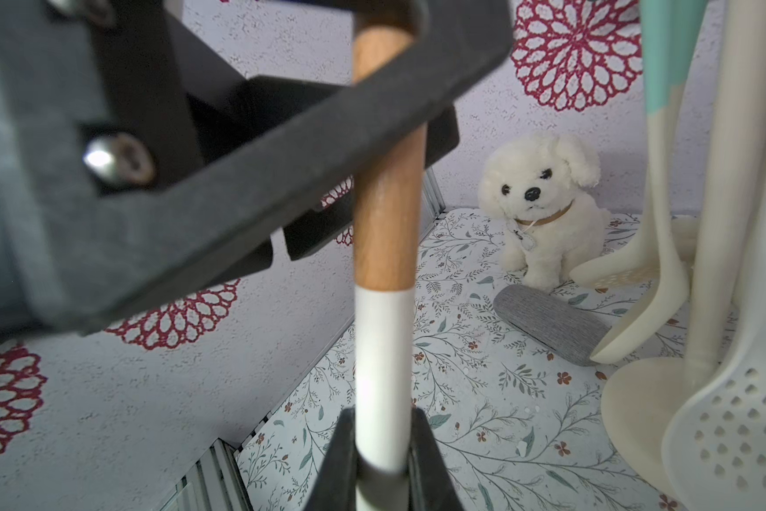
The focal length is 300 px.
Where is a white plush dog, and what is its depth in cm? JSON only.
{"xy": [539, 169], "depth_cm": 38.8}
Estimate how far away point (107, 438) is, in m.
0.472
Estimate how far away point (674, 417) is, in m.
0.185
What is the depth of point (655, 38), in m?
0.154
